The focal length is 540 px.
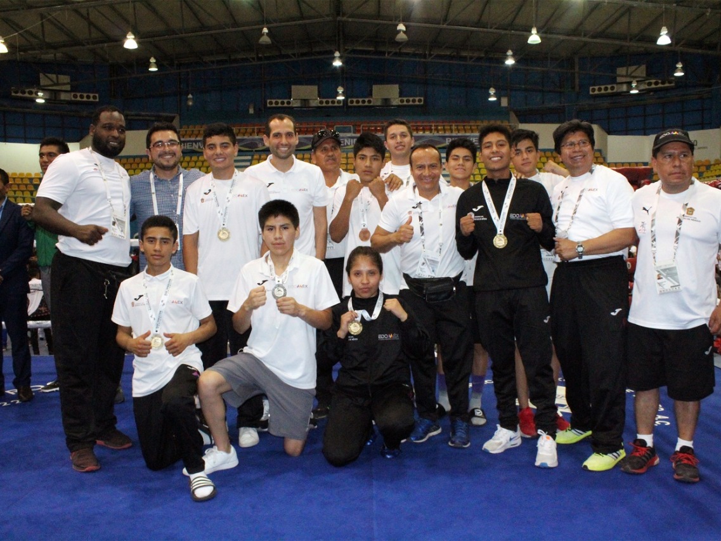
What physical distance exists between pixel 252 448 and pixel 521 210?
246cm

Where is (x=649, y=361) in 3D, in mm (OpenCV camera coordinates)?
(1746, 552, 3274)

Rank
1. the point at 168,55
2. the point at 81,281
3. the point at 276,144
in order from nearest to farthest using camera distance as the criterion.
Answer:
the point at 81,281 → the point at 276,144 → the point at 168,55

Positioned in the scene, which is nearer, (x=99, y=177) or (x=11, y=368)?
(x=99, y=177)

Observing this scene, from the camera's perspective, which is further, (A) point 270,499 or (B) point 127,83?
(B) point 127,83

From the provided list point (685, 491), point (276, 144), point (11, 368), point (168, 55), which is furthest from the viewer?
point (168, 55)

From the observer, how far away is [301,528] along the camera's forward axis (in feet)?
8.61

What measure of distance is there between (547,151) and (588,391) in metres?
21.8

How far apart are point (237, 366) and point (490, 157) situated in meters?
2.19

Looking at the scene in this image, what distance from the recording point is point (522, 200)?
360 cm

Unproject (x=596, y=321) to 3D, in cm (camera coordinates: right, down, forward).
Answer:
(147, 32, 337)

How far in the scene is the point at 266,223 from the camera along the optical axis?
364 centimetres

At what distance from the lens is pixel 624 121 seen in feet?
79.2

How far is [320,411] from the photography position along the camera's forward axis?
4.39m

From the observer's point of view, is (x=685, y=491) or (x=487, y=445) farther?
(x=487, y=445)

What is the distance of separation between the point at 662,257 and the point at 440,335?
4.84 ft

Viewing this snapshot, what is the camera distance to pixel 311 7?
767 inches

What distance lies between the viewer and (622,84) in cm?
2348

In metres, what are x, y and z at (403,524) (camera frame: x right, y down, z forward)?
(0.21, 1.24, 2.65)

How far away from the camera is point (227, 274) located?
3.92m

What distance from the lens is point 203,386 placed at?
11.1ft

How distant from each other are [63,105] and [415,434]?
25492 millimetres

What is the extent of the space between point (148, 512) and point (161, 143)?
2530 millimetres
